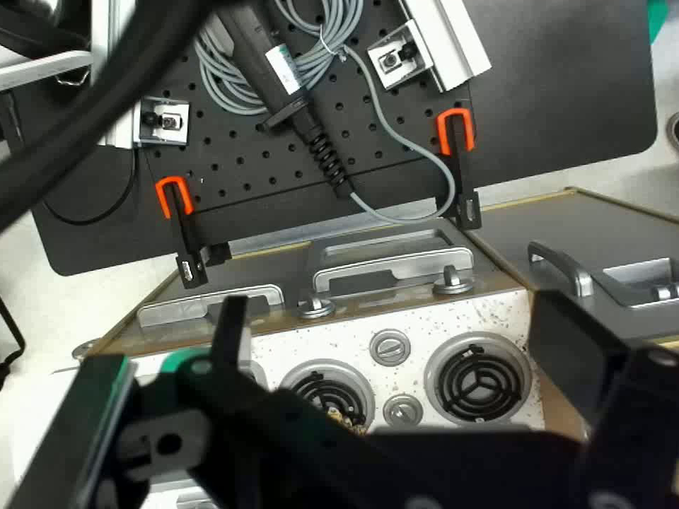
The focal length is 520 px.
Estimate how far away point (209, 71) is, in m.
0.49
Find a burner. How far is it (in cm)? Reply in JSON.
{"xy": [477, 372], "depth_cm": 66.5}
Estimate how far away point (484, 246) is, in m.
0.85
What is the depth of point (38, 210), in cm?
54.5
